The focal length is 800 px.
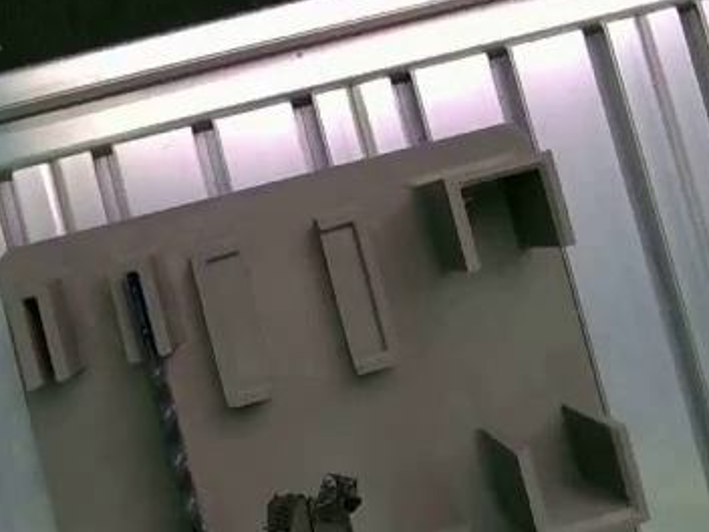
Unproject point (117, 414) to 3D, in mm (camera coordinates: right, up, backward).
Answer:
(-87, -55, -292)

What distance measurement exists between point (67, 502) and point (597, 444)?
0.622ft

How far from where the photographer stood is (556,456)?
31.6cm

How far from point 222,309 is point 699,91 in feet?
0.677

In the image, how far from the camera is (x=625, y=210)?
32.5cm

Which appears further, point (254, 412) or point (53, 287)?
point (254, 412)

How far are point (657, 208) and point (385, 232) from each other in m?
0.109

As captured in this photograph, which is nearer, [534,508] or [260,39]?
[534,508]

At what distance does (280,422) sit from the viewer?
301 mm

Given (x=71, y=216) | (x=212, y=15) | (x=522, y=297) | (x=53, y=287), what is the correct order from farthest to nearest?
(x=212, y=15), (x=522, y=297), (x=71, y=216), (x=53, y=287)

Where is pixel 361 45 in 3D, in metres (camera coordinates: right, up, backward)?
(0.003, 0.086, -0.308)

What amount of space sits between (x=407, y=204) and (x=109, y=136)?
0.381ft

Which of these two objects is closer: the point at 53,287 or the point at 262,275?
the point at 53,287

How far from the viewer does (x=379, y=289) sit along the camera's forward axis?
0.293 meters

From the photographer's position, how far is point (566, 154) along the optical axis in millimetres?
321

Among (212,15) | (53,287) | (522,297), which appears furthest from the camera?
(212,15)

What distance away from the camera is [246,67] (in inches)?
11.94

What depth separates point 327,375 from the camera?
302 mm

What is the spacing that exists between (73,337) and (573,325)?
0.611ft

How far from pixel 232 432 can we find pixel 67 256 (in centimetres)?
8.9

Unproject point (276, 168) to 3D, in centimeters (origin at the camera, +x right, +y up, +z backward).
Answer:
(-3.0, 3.7, -30.3)

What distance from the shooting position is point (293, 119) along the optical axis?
0.304 m

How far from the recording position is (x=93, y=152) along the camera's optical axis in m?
0.296
